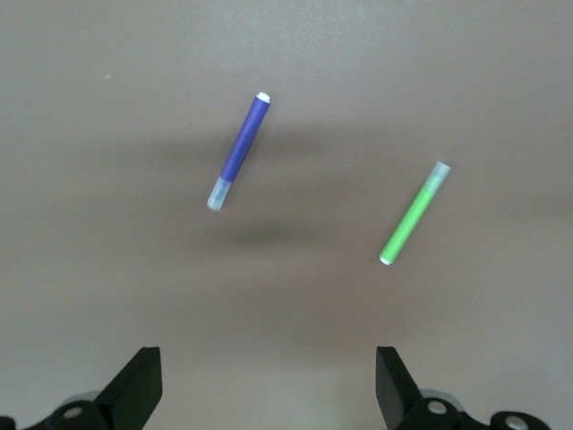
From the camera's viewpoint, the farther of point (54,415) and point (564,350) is point (564,350).
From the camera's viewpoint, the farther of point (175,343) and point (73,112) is point (175,343).
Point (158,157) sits 0.384 metres from the camera.
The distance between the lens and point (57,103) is 0.361 metres.
